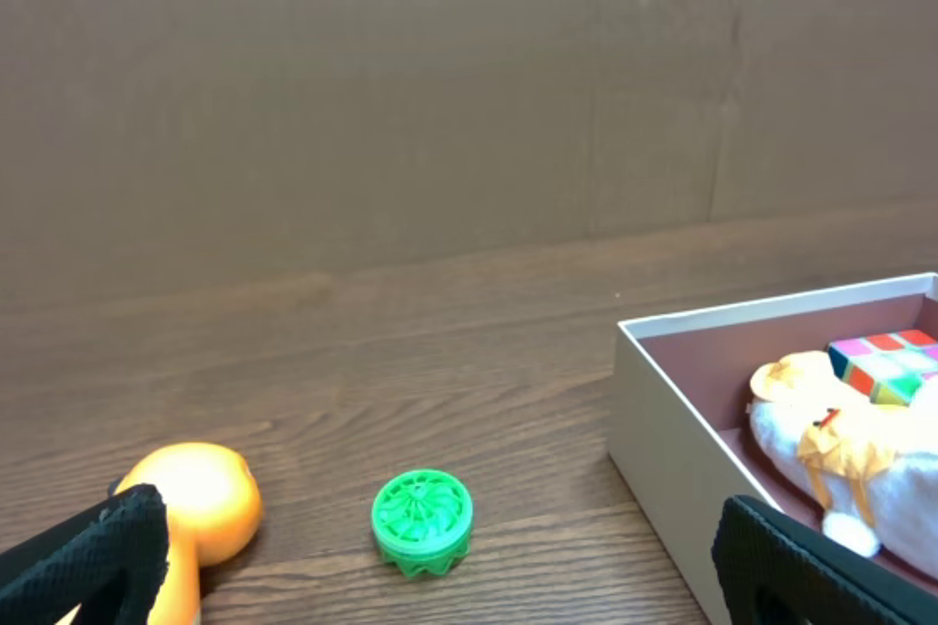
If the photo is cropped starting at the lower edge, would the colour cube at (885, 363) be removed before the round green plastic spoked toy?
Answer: no
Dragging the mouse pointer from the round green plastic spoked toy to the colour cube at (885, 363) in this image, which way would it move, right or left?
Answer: right
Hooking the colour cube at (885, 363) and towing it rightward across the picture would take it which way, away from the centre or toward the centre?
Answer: away from the centre
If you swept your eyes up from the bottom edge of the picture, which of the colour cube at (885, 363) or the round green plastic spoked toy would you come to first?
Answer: the round green plastic spoked toy
